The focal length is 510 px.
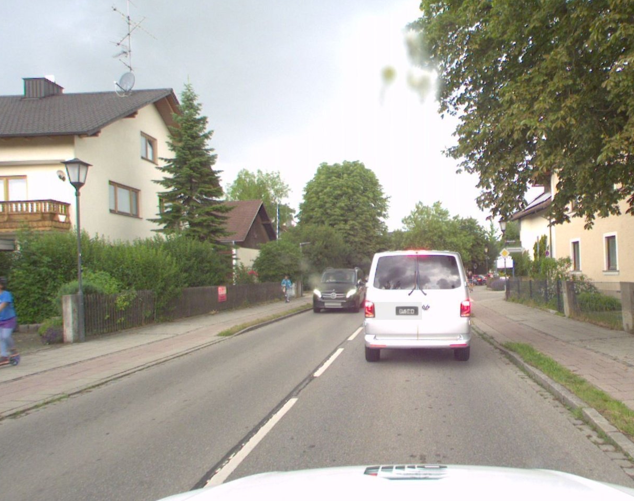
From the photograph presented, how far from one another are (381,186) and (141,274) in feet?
154

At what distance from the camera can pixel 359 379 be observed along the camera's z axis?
773cm

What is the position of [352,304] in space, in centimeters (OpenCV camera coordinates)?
(166, 226, 2154)

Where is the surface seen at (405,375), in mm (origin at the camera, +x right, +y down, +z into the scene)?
(1433, 1939, 7790)

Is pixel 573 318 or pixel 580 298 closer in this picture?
pixel 573 318

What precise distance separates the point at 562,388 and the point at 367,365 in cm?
345

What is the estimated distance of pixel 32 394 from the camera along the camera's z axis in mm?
7769

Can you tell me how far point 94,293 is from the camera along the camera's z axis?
1383 cm

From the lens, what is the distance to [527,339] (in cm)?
1067

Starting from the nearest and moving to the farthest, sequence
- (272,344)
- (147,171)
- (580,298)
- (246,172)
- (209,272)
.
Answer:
(272,344)
(580,298)
(209,272)
(147,171)
(246,172)

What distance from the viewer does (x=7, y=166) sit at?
71.5 feet

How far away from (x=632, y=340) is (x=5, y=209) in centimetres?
2025

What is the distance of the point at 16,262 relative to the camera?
18034mm

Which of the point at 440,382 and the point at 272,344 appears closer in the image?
the point at 440,382

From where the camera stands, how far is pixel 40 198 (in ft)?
70.7

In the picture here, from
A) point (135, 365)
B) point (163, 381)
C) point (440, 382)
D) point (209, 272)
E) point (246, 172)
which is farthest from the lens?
point (246, 172)

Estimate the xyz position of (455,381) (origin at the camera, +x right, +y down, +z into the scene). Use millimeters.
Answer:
(2195, 2017, 7645)

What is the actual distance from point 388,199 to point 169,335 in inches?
1940

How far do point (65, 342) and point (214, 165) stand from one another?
45.6 feet

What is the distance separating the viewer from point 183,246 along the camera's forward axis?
21.4 meters

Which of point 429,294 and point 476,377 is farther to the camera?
point 429,294

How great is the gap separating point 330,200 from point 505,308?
37145mm

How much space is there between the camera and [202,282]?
21376 mm
